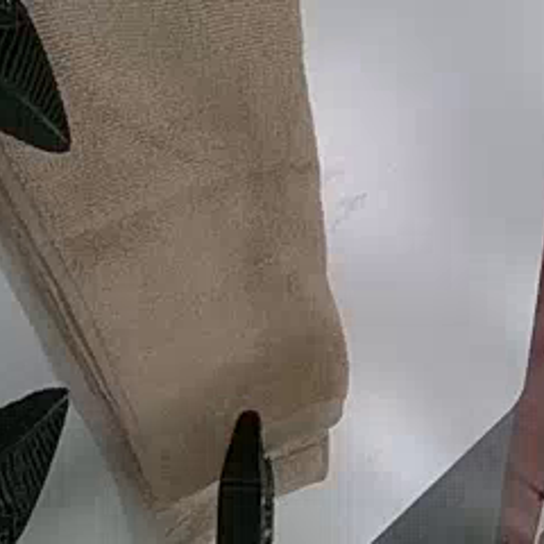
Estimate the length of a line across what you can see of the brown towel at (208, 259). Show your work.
Actual size: about 18.6 cm
Endpoints: (15, 286), (324, 243)
Size in pixels = sqrt((324 - 15)^2 + (286 - 243)^2) = 312 px
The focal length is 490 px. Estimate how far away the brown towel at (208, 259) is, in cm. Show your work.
Depth = focal length * actual size / size in pixels = 490 * 18.6 / 312 = 29.2 cm
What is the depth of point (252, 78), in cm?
25.6
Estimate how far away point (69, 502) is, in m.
0.319
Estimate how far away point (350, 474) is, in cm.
52.6
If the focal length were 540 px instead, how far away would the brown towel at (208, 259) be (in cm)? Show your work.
Depth = focal length * actual size / size in pixels = 540 * 18.6 / 312 = 32.2 cm
